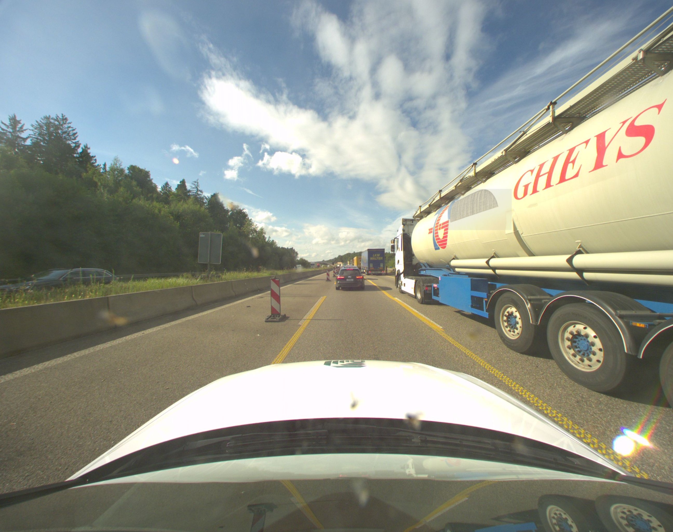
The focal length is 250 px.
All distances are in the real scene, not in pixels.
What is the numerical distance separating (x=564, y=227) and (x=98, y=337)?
360 inches

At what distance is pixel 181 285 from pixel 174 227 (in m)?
36.9

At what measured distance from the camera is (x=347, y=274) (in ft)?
50.8

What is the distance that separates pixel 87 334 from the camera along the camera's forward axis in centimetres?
582

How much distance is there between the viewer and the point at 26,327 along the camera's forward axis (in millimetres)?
4884

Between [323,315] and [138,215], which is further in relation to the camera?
[138,215]

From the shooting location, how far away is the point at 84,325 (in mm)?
5828

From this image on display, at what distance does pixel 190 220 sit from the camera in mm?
44665

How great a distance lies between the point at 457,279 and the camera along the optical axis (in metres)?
6.56

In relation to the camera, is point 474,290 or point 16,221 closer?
point 474,290

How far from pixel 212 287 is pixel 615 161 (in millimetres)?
12666

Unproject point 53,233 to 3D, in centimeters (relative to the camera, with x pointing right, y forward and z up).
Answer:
(-2634, 2305, 278)

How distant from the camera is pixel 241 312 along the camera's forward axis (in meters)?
8.65

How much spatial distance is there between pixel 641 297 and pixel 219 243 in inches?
572

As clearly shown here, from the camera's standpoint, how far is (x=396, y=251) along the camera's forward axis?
14.7 m

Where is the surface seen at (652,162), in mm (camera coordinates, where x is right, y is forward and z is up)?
(2869, 2321, 930)

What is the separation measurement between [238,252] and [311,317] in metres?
61.8

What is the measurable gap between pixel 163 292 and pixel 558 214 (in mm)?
10461

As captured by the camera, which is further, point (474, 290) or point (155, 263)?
point (155, 263)

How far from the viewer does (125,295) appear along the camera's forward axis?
710cm

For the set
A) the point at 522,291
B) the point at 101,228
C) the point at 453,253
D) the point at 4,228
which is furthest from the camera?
the point at 101,228

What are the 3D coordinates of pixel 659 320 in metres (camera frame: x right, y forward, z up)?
(3.20, 2.53, -0.55)

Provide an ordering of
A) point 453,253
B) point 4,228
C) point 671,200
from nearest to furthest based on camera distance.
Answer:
point 671,200 → point 453,253 → point 4,228
